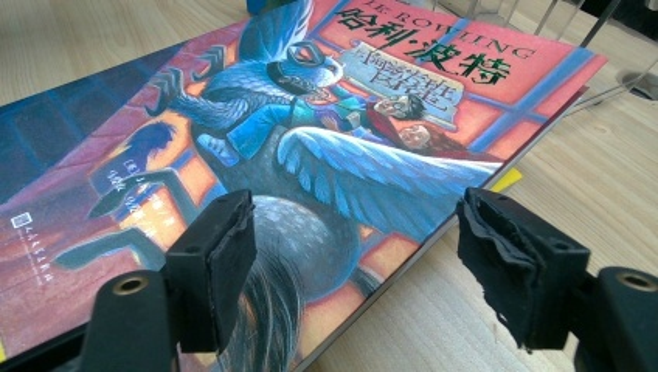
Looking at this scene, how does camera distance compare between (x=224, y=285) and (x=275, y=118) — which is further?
(x=275, y=118)

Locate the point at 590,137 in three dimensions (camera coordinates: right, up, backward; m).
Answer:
(0.205, 0.038, -0.262)

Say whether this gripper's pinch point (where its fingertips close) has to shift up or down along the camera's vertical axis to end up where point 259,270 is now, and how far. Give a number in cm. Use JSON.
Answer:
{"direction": "down", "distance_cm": 2.0}

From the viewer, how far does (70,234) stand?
110mm

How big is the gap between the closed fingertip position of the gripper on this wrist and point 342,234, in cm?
1.1

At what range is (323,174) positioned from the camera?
12.9 cm

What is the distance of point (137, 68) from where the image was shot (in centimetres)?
16.6

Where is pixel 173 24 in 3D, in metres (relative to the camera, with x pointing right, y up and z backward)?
(-0.153, 0.159, -0.329)

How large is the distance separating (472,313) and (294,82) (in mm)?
149

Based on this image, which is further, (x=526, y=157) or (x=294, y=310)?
(x=526, y=157)

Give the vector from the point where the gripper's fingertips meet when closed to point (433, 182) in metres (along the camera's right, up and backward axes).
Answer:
(0.030, 0.008, -0.012)

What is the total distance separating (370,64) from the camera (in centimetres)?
17.6

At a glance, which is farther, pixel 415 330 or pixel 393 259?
pixel 415 330

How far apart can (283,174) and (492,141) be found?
0.274 ft

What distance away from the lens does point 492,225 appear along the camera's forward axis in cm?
8.2

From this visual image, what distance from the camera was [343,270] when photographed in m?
0.10

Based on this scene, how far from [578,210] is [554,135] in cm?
7.1

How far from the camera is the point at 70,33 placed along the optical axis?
30.9 centimetres

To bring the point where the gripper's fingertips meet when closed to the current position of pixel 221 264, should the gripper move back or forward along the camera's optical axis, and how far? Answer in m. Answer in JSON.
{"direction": "back", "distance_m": 0.044}

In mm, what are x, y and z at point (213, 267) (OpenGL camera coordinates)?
(-22, -16, -64)

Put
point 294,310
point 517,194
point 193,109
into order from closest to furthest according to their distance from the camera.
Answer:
1. point 294,310
2. point 193,109
3. point 517,194

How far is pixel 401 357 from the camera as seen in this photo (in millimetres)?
159

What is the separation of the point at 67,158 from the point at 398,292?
0.16 meters

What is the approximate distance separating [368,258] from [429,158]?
1.94 inches

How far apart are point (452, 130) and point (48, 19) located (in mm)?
392

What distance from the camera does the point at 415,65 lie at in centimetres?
17.2

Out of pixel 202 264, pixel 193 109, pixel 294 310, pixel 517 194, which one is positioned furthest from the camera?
pixel 517 194
